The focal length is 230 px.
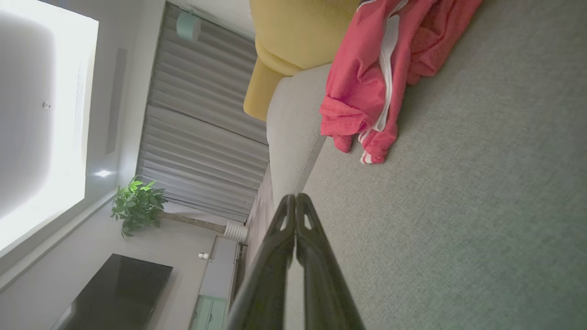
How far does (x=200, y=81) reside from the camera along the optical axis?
3.509 m

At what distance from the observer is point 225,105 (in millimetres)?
3689

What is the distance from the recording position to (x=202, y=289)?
244.6 centimetres

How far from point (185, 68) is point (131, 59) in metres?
0.722

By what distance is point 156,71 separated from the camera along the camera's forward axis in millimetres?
3393

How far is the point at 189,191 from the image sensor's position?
419.3cm

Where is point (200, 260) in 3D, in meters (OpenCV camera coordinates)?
(-1.362, 1.130, 3.274)

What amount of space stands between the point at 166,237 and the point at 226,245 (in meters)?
0.971

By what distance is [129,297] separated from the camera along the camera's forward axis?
2.306 meters

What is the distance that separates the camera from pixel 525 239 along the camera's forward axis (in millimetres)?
111

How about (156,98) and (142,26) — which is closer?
(142,26)

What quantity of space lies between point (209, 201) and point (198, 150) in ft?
3.357

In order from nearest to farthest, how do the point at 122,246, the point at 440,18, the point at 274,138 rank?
the point at 440,18 < the point at 274,138 < the point at 122,246

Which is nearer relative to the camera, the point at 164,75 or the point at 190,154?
the point at 164,75

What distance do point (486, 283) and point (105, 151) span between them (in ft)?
14.379

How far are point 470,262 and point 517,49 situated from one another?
0.140 metres

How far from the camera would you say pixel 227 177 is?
13.712ft

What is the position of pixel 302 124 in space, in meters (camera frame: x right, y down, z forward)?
(0.030, -0.186, 0.718)

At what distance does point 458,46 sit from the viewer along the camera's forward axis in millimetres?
183

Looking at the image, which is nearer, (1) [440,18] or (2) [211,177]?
(1) [440,18]

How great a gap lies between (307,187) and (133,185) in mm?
3781

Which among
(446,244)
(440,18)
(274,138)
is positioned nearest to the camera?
(446,244)

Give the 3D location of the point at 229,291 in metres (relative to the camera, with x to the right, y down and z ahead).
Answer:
(-0.732, 1.253, 2.585)
